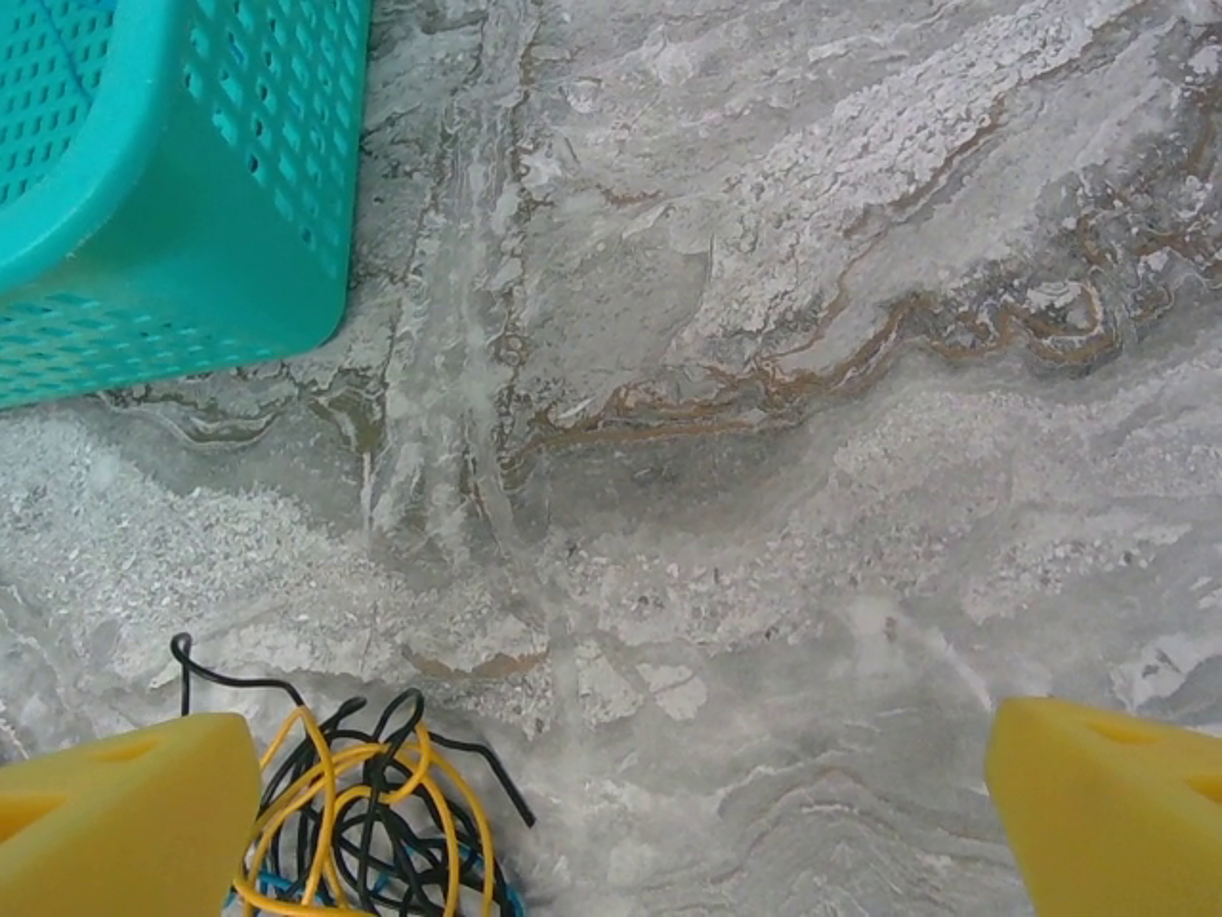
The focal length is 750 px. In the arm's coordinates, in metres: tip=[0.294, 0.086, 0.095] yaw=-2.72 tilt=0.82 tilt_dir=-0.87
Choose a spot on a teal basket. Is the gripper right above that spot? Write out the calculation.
Teal basket: at (159, 128)
Where the gripper would land: (725, 730)
Error right in the picture ≈ -0.068 m
Error up in the picture ≈ 0.094 m
Picture right, in the arm's axes = (cos(yaw), sin(yaw)) = (cos(-2.72), sin(-2.72)) = (-0.912, -0.409)
Picture up, in the arm's axes = (-sin(yaw), cos(yaw)) = (0.409, -0.912)
Move = error right * picture right + error up * picture up = -0.068 * (-0.912, -0.409) + 0.094 * (0.409, -0.912) = (0.100, -0.058) m
Goal = tip + move = (0.294, 0.086) + (0.100, -0.058) = (0.394, 0.028) m
Length of the move = sqrt(0.100^2 + (-0.058)^2) = 0.116 m
Lined up (within 0.02 m)? 0.116 >= 0.02, so no
